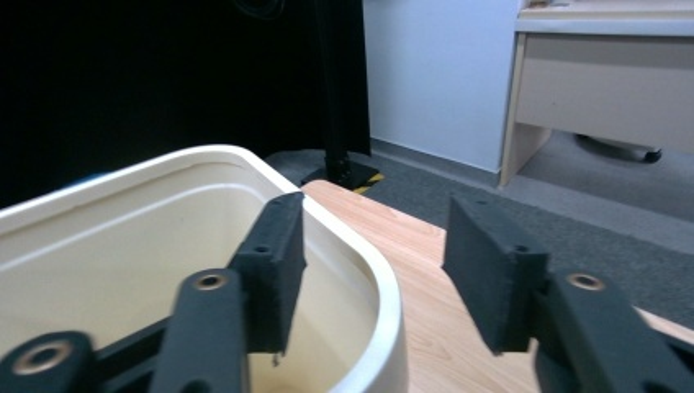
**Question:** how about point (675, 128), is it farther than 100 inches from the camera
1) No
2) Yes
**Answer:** 1)

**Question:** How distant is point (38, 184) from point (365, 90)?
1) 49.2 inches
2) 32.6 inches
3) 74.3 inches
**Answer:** 1)

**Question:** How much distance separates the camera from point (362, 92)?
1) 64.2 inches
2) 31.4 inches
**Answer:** 1)

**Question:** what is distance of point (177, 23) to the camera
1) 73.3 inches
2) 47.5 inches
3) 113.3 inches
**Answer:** 2)

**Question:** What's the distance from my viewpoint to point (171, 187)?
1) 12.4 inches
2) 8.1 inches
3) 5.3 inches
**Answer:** 2)

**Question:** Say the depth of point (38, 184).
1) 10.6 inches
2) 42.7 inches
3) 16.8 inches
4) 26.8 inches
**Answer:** 2)

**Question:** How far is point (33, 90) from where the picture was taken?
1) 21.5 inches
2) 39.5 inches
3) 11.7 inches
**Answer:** 2)

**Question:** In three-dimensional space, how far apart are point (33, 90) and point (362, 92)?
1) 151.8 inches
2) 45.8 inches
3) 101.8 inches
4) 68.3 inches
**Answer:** 2)

